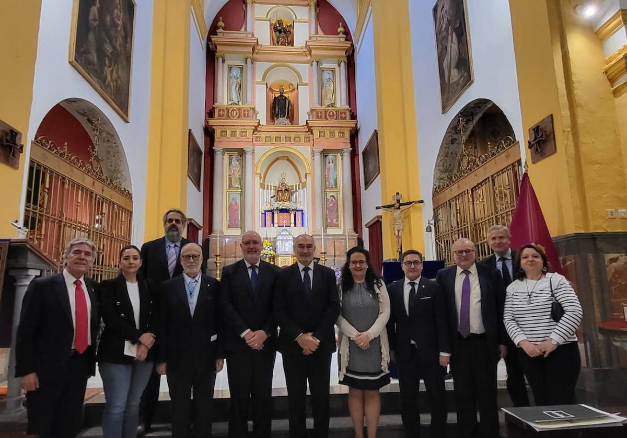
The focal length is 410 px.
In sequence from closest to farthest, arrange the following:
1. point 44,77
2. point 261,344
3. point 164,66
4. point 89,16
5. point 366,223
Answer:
point 261,344, point 44,77, point 89,16, point 164,66, point 366,223

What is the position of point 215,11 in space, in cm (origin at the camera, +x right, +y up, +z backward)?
(-288, 610, -1219)

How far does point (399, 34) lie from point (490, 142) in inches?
131

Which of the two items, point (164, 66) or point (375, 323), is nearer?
point (375, 323)

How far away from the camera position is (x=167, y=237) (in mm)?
3027

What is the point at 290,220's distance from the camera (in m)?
11.5

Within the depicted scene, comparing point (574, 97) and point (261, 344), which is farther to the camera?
point (574, 97)

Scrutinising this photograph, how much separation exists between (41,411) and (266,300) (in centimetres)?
129

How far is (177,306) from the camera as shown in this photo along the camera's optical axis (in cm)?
252

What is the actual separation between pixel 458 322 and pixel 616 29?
324 cm

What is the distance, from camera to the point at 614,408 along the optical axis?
2975mm

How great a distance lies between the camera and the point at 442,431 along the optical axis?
8.61 feet

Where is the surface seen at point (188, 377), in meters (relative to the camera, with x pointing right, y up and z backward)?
(-0.75, -0.95, -2.49)

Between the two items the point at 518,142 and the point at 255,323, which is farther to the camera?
the point at 518,142

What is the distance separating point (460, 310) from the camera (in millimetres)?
2693

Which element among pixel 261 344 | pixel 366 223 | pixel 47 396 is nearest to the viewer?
pixel 47 396

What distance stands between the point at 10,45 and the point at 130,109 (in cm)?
332

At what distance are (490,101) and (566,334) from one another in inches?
176

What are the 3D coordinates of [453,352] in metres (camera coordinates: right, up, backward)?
(0.90, -0.86, -2.67)

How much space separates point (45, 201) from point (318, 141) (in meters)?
7.87

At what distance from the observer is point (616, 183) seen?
3742mm

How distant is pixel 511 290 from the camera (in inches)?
98.8

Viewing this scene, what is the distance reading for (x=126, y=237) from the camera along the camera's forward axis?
6.87 meters
